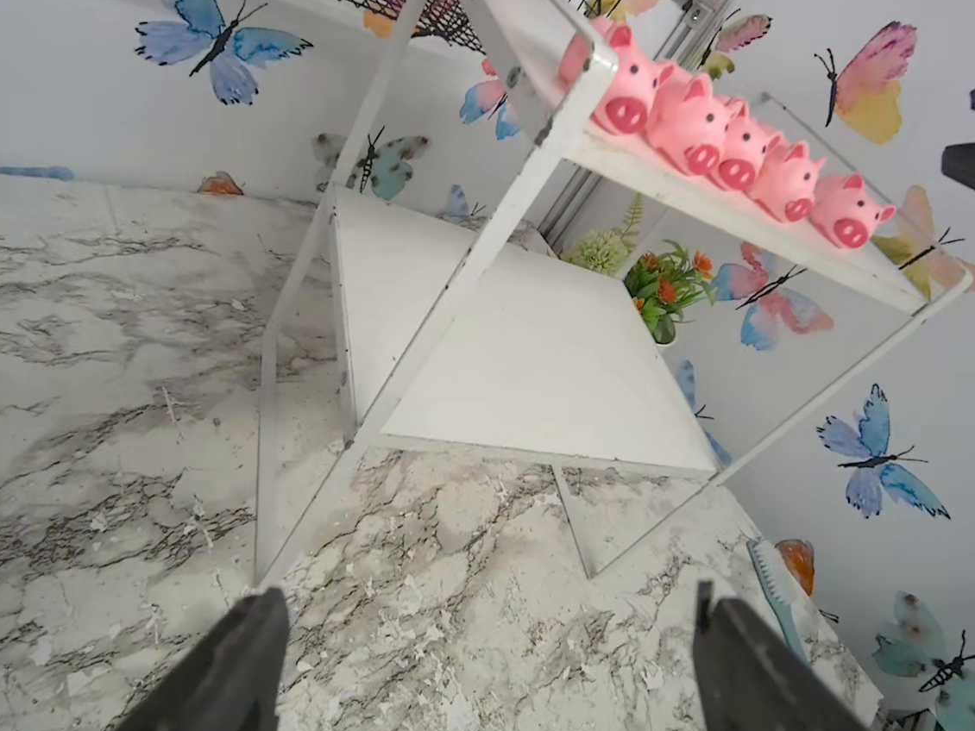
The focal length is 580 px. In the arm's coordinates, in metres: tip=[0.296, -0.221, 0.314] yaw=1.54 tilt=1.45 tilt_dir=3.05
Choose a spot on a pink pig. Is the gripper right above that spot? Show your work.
Pink pig: at (786, 181)
Going straight down, the gripper lands: below the picture
Gap right in the picture ≈ 0.115 m
Gap up in the picture ≈ 0.181 m
Picture right, in the arm's axes = (cos(yaw), sin(yaw)) = (cos(1.54), sin(1.54)) = (0.031, 1.000)
Picture up, in the arm's axes = (-sin(yaw), cos(yaw)) = (-1.000, 0.031)
Move = gap right × picture right + gap up × picture up = 0.115 × (0.031, 1.000) + 0.181 × (-1.000, 0.031) = (-0.177, 0.121) m
Target = tip + move = (0.296, -0.221) + (-0.177, 0.121) = (0.119, -0.100) m
Distance to move = √((-0.177)² + 0.121²) = 0.214 m
Lined up (within 0.02 m)? 0.214 ≥ 0.02, so no
